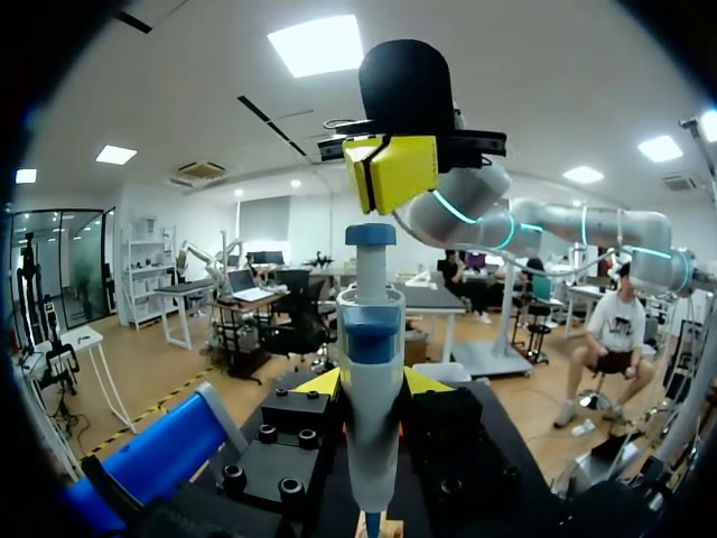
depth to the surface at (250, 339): 2326 millimeters.
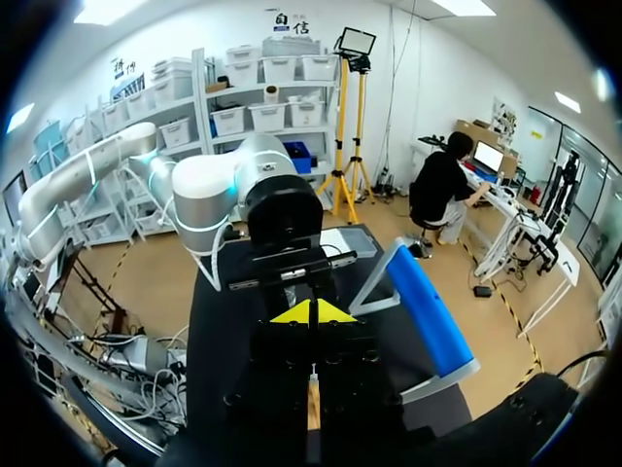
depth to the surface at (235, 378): 381 millimeters.
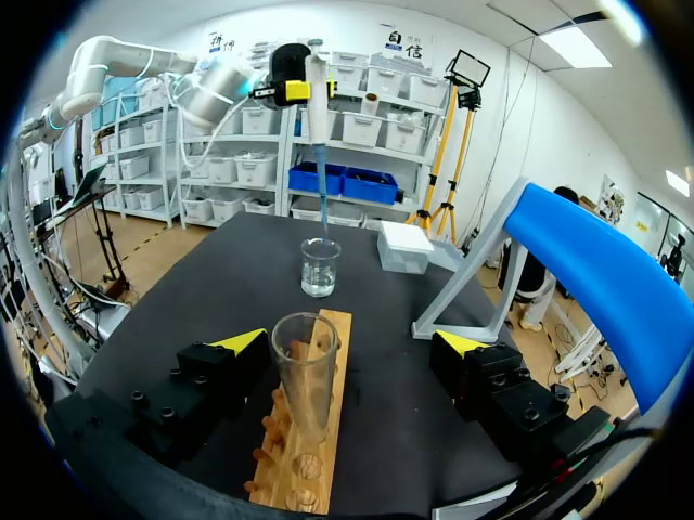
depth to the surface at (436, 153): 1493 millimeters.
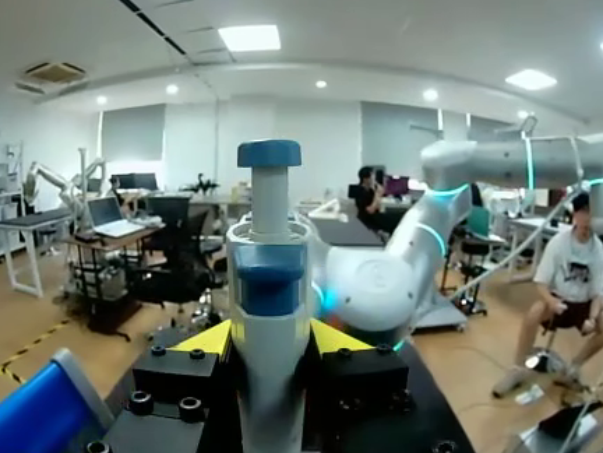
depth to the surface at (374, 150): 5294 millimeters.
